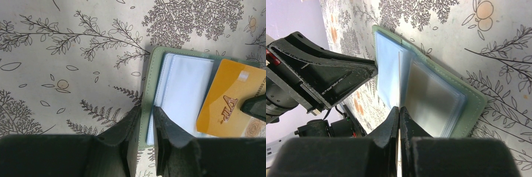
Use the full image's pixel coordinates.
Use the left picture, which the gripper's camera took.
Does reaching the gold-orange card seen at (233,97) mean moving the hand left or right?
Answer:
right
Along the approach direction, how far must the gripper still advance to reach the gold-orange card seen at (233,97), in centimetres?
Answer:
1.9 cm
